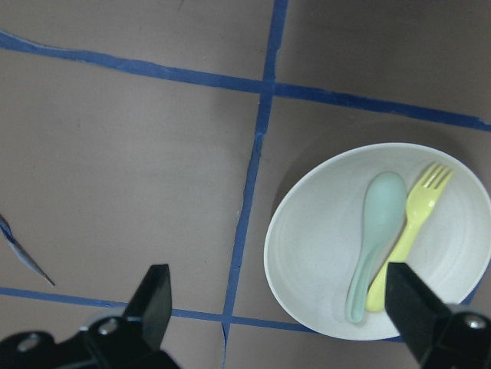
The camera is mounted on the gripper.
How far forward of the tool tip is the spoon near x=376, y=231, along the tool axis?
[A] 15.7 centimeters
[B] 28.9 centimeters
A

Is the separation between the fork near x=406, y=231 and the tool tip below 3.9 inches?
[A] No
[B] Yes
A

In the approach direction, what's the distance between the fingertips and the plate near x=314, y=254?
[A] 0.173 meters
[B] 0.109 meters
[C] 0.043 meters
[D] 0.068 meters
A

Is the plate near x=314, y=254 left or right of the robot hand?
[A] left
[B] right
B

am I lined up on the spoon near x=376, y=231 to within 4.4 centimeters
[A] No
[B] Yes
A

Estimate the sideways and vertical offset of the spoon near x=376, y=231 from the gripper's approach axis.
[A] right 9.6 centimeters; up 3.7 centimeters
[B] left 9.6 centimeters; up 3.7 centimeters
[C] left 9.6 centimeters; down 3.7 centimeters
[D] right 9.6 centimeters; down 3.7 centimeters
D

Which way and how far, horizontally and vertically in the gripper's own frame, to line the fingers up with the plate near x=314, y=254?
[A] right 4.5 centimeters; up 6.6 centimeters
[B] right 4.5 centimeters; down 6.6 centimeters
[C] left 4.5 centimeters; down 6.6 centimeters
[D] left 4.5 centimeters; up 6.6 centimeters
B

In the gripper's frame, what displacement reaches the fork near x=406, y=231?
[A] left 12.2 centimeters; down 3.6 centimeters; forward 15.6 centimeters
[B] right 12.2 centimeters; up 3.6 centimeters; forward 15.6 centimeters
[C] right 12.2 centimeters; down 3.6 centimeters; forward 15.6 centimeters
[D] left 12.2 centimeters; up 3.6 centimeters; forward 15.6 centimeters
C

